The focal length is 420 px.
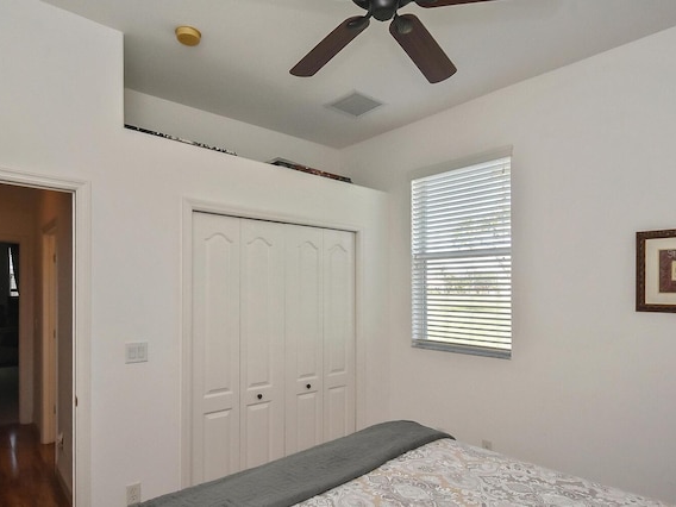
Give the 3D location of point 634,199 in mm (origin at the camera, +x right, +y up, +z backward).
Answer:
(1620, 295, -2286)

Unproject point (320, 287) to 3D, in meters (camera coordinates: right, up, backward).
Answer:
(-0.13, -0.26, -3.23)

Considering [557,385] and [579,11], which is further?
[557,385]

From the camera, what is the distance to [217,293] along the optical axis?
8.63ft

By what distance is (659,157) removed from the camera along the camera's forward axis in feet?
7.26

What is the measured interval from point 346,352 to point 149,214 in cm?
187

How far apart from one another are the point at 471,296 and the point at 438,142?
1218 millimetres

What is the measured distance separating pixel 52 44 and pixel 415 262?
2661 mm

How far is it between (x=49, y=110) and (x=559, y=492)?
106 inches

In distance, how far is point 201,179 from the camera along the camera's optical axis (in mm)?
2505

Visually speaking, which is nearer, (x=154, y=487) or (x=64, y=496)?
(x=154, y=487)

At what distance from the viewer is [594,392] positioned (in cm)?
239

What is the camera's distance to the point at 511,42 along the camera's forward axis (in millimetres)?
2292

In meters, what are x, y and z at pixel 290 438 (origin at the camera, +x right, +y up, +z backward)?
(-0.34, -1.34, -3.00)

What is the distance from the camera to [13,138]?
1850 mm

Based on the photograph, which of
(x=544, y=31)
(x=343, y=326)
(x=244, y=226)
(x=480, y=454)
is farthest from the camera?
(x=343, y=326)

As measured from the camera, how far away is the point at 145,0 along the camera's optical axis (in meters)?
1.95

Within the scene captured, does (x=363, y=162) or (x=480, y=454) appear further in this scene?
(x=363, y=162)

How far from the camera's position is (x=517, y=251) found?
277 centimetres

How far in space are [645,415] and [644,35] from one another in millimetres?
2028

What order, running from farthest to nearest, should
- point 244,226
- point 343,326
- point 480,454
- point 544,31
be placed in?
point 343,326 → point 244,226 → point 544,31 → point 480,454

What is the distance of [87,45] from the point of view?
2081mm

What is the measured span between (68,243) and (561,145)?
3.26 m
